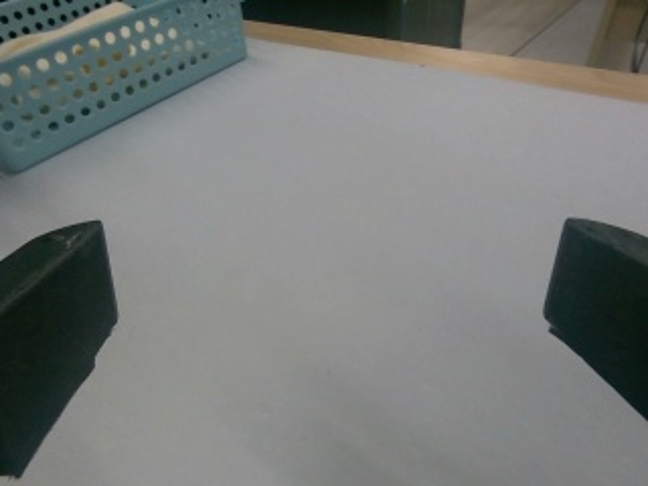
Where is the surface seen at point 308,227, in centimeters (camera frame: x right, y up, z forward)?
(-0.9, 0.9, 26.5)

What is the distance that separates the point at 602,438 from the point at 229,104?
1.190 ft

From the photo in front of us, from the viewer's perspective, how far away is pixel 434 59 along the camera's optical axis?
48.0cm

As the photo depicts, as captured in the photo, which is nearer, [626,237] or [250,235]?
[626,237]

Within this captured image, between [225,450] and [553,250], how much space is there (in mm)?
187

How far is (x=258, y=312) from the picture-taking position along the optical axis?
8.69 inches

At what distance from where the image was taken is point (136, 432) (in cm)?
17.8

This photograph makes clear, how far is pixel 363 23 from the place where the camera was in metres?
1.462

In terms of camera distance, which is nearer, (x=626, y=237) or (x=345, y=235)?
(x=626, y=237)

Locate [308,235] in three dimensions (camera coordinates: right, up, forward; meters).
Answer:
(-0.009, 0.004, 0.260)

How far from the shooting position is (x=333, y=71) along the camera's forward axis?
0.437 meters

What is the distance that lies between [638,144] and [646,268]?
279 millimetres

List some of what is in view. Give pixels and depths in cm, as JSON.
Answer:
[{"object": "basket", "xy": [94, 86], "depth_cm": 36.4}]

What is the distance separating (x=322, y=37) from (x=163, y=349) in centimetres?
48.0

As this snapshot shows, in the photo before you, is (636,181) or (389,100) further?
(389,100)

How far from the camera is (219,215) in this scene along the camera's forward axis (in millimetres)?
282

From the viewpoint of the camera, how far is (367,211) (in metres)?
0.272

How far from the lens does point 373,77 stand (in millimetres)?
416
